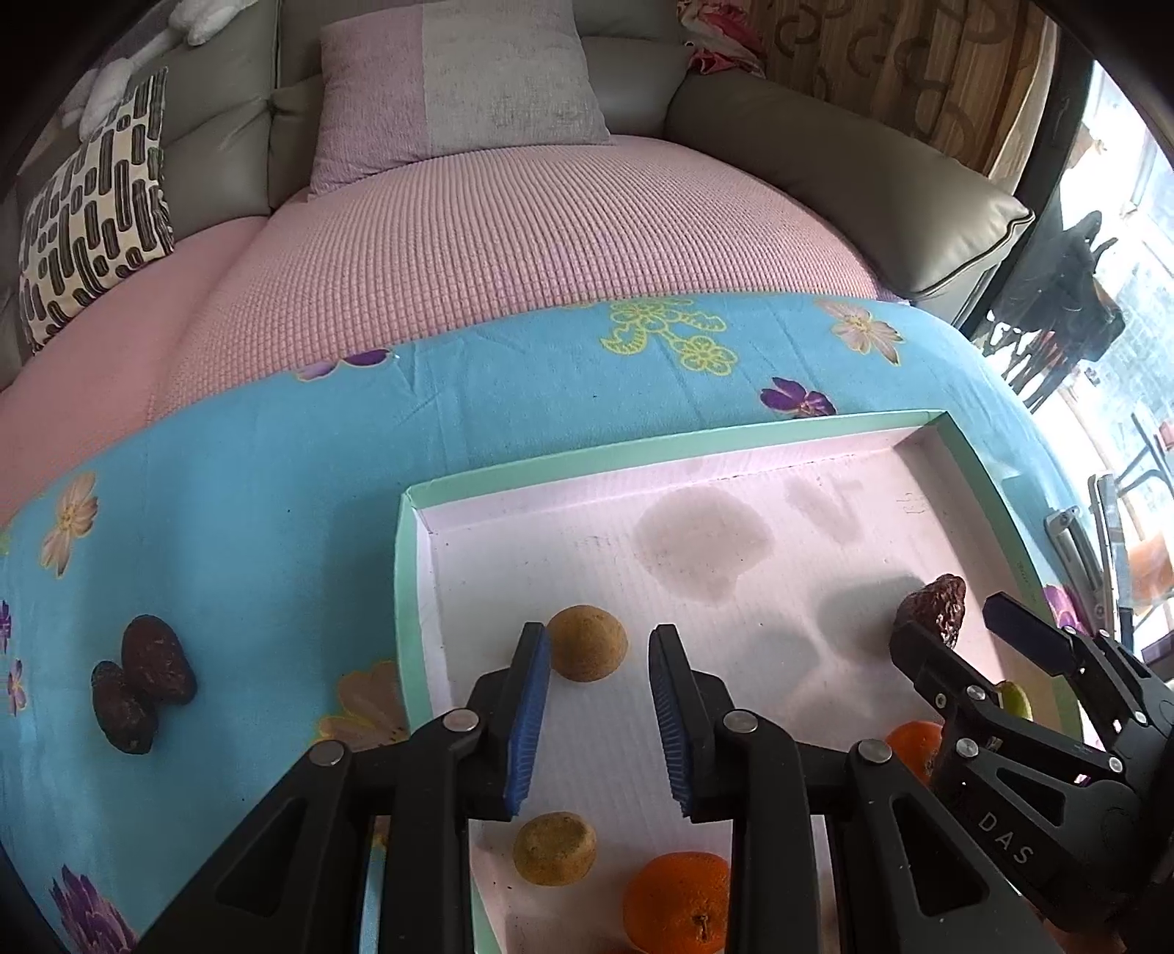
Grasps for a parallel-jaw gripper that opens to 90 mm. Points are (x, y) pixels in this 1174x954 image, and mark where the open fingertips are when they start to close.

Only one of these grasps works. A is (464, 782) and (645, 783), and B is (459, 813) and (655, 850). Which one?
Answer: B

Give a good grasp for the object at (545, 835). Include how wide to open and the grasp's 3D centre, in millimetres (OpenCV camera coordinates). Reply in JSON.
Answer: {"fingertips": [[483, 836], [627, 845]], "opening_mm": 46, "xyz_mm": [-13, 103, 116]}

